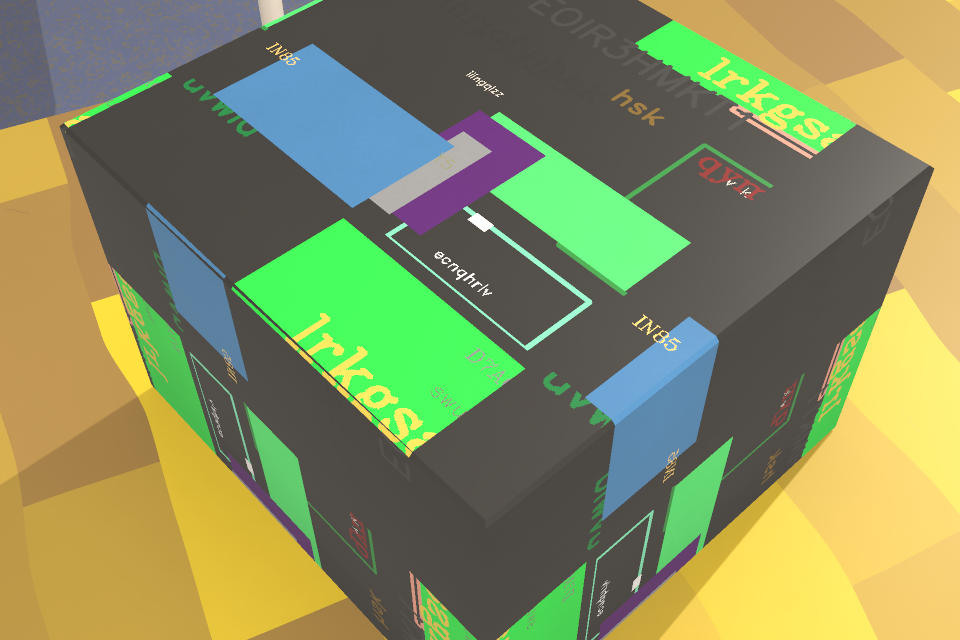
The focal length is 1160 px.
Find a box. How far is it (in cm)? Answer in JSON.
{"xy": [495, 291], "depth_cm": 20.0}
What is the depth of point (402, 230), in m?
0.210
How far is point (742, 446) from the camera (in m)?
0.238
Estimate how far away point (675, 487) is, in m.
0.223
